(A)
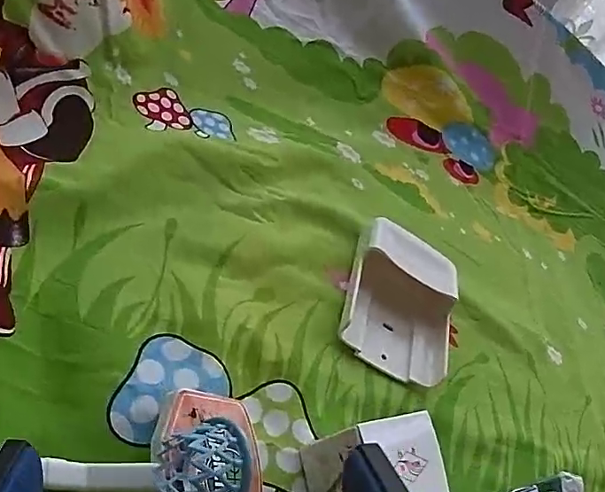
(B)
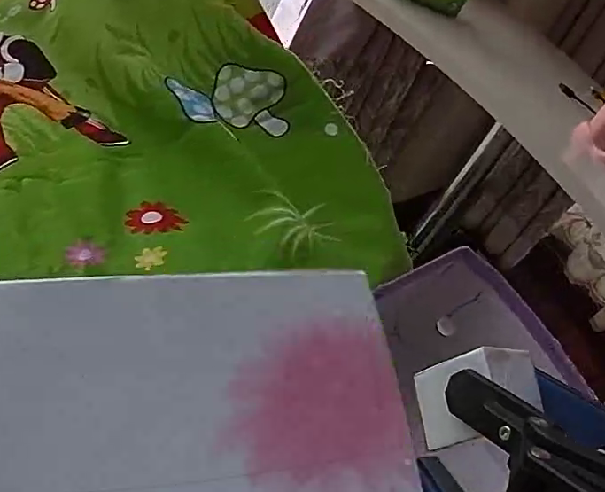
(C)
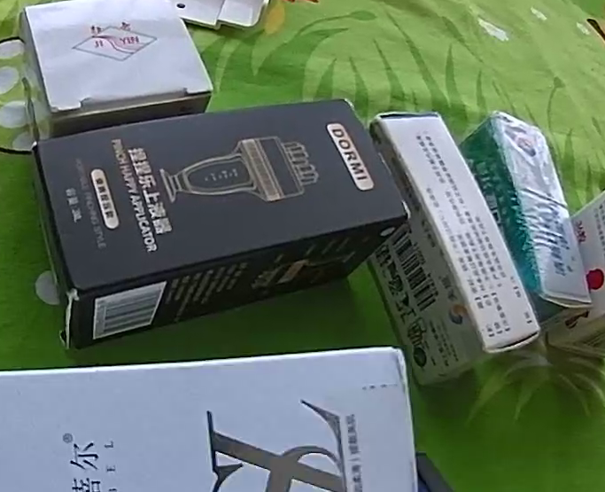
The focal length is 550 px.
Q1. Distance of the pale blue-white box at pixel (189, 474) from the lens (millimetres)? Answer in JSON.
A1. {"answer_mm": 84}

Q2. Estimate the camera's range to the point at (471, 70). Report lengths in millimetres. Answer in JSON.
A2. {"answer_mm": 243}

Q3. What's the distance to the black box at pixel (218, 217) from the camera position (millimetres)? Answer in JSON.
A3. {"answer_mm": 114}

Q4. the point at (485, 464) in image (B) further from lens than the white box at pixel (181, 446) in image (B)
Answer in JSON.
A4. {"answer": true}

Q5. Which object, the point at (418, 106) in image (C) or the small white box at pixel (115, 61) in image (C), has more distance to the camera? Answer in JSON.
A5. {"answer": "point at (418, 106) in image (C)"}

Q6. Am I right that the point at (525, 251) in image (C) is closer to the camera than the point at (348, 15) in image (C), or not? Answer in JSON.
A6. {"answer": true}

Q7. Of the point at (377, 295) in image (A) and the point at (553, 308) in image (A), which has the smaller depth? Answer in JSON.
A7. {"answer": "point at (377, 295) in image (A)"}

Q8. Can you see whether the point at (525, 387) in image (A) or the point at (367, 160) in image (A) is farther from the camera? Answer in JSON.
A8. {"answer": "point at (367, 160) in image (A)"}

